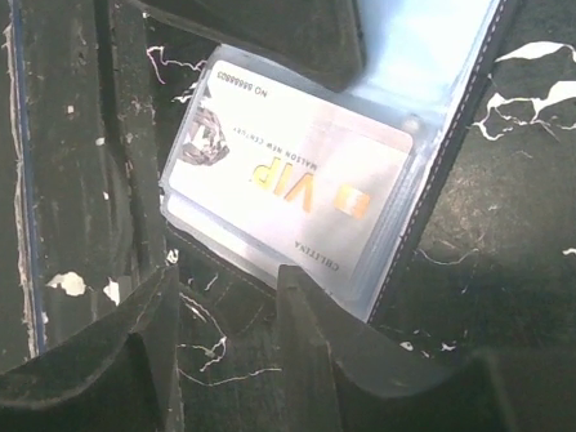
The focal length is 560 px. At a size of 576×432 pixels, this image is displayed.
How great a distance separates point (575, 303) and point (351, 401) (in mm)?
117

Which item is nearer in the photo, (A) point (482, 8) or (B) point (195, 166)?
(A) point (482, 8)

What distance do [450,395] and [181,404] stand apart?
0.708 feet

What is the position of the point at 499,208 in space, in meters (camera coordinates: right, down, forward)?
(0.063, -0.002, 0.175)

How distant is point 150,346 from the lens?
0.345ft

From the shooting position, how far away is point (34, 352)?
291 mm

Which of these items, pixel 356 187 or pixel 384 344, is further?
pixel 356 187

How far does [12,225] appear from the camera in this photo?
0.302 m

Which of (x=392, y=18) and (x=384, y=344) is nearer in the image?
(x=384, y=344)

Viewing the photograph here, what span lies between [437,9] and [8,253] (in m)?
0.256

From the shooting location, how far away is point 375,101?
0.628 ft

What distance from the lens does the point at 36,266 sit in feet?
0.964

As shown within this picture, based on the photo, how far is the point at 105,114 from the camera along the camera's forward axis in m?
0.269

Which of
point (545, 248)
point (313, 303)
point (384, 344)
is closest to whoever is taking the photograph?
point (384, 344)

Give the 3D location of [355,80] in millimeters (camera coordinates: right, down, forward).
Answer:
(22, -46, 193)

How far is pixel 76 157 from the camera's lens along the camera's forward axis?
27.9 cm

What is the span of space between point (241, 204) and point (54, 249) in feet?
0.438

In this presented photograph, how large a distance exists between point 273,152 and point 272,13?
0.178 feet

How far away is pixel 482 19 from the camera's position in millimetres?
176

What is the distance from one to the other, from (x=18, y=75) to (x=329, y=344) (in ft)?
0.924

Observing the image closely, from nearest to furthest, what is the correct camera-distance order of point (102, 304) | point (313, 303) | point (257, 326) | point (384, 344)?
1. point (384, 344)
2. point (313, 303)
3. point (257, 326)
4. point (102, 304)

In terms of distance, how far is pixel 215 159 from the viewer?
0.217m

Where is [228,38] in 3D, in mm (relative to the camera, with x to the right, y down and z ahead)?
(-18, -54, 168)
